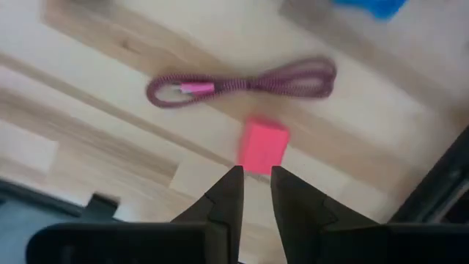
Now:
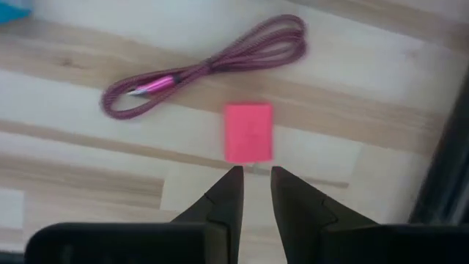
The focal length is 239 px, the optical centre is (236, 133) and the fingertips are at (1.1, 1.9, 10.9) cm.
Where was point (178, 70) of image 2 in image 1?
[221, 78]
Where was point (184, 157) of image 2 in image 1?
[201, 150]
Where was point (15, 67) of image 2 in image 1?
[79, 37]
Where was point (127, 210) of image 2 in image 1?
[140, 180]
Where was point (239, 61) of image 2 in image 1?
[275, 85]
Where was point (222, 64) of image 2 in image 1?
[261, 84]
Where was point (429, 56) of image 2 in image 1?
[426, 121]
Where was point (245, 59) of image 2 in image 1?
[281, 85]
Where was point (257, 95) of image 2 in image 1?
[279, 116]
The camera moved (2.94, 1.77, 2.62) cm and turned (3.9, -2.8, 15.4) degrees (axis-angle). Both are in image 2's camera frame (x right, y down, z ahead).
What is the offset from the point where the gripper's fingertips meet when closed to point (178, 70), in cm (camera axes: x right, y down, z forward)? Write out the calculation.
In image 1: (221, 78)
Lens distortion: small
With the camera's turn undone = (221, 78) rotated by (-3.9, 2.8, -15.4) degrees = (221, 99)
Disparity in x = 221 - 178 = 43 px
Pixels from centre = 221 - 236 = -15 px
Depth = (focal length · move right - pixels from centre · move ahead) / disparity = (239 · 2.94 - (-15) · 2.62) / 43 = (702.66 - (-39.3)) / 43 = 741.96 / 43 = 17.3 cm
Right of the camera = (x - centre x) · depth / focal length = (178 - 236) · 17.3 / 239 = -4.2 cm
Down from the camera = (y - centre y) · depth / focal length = (70 - 133) · 17.3 / 239 = -4.6 cm
Offset = (right, down, depth) - fingertips = (-4.2, -4.6, 17.3) - (1.1, 1.9, 10.9) = (-5.3, -6.5, 6.4) cm
Would closing now pinch that exact spot? no
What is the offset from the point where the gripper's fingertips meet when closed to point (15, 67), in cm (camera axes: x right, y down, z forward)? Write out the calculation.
In image 1: (79, 37)
Lens distortion: small
With the camera's turn undone = (79, 37) rotated by (-3.9, 2.8, -15.4) degrees = (81, 99)
Disparity in x = 81 - 15 = 66 px
Pixels from centre = 81 - 236 = -155 px
Depth = (focal length · move right - pixels from centre · move ahead) / disparity = (239 · 2.94 - (-155) · 2.62) / 66 = (702.66 - (-406.1)) / 66 = 1108.76 / 66 = 16.8 cm
Right of the camera ≈ -15.7 cm
Down from the camera ≈ -4.7 cm
Offset = (right, down, depth) - fingertips = (-15.7, -4.7, 16.8) - (1.1, 1.9, 10.9) = (-16.8, -6.6, 5.9) cm
Would closing now pinch that exact spot? no
